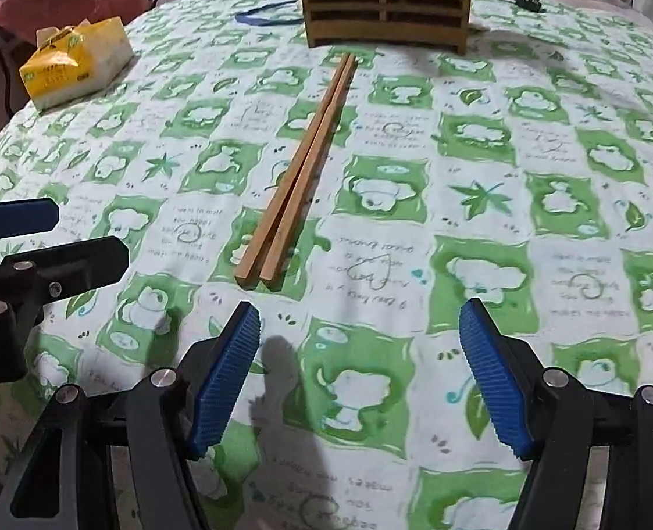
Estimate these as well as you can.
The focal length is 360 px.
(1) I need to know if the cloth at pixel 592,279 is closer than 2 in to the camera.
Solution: No
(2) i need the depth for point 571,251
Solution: 5.2 in
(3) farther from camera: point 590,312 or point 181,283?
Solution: Point 181,283
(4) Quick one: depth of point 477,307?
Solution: 4.2 in
